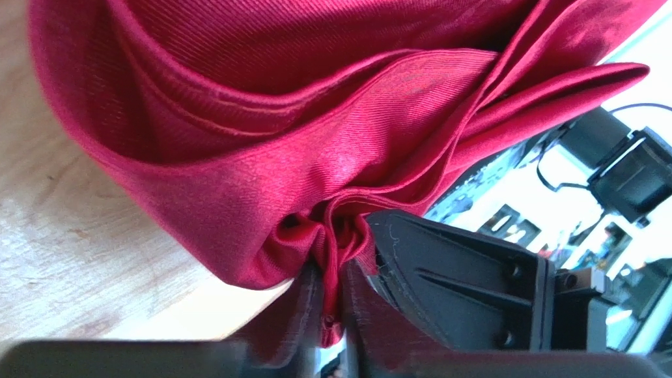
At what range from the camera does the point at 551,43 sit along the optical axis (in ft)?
0.453

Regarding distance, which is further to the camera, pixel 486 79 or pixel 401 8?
pixel 486 79

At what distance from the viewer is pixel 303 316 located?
91mm

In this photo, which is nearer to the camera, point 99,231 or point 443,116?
point 99,231

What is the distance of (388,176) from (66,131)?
87mm

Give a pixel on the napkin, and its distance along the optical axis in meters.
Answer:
(303,90), 0.081 meters

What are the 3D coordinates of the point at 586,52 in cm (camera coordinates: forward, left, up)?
(15.4, -9.0, 4.9)

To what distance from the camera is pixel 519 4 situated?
0.115 m

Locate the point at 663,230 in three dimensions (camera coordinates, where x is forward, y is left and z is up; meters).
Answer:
(0.437, -0.342, -0.043)

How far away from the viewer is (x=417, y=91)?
10.7 cm

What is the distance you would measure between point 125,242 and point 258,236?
2.9 cm

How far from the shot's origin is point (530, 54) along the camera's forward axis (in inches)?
5.14

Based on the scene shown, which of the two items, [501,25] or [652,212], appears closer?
[501,25]

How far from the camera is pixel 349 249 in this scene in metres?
0.122

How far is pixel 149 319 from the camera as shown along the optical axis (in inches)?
5.01

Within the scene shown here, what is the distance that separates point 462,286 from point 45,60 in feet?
0.517

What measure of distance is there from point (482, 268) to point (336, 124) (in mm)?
121

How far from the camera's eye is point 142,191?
73 millimetres
